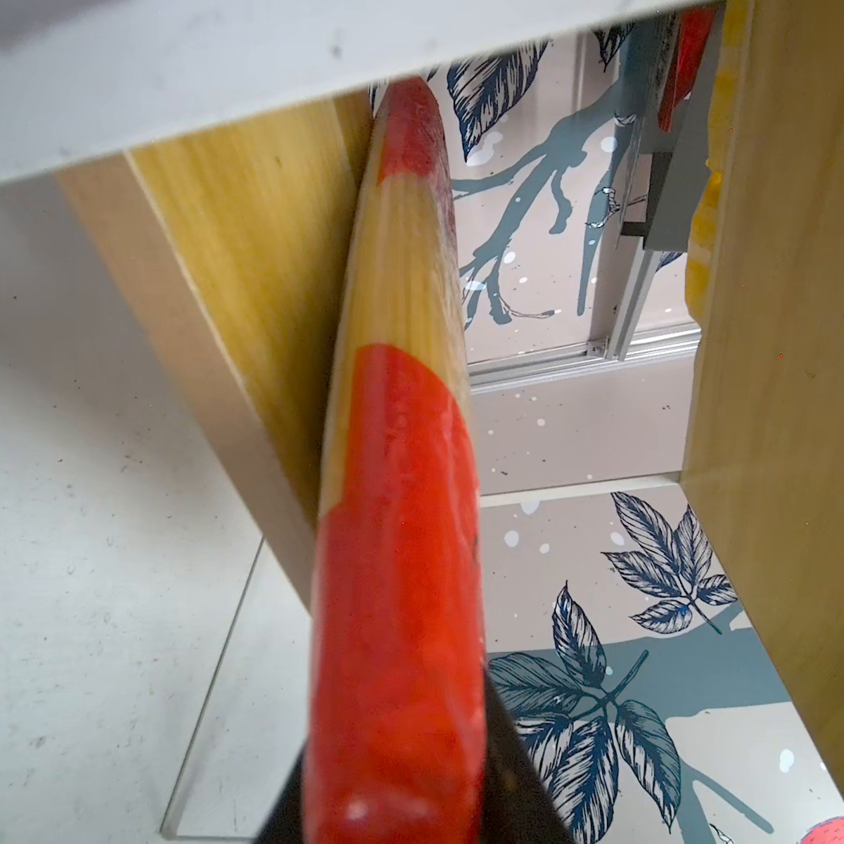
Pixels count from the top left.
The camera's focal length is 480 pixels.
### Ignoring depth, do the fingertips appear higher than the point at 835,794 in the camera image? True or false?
True.

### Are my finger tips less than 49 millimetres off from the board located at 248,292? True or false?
False.

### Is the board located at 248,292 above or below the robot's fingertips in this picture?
Above.

